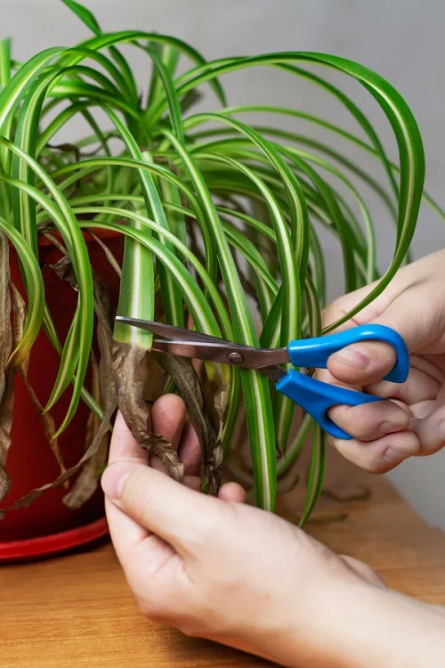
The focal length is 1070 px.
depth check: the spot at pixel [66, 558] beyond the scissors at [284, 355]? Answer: Yes
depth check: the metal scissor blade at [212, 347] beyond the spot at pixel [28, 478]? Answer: No
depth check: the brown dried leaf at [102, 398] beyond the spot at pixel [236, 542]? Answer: Yes
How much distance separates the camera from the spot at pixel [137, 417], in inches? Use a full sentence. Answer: Seen from the camera, the spot at pixel [137, 417] lies at a depth of 21.3 inches.
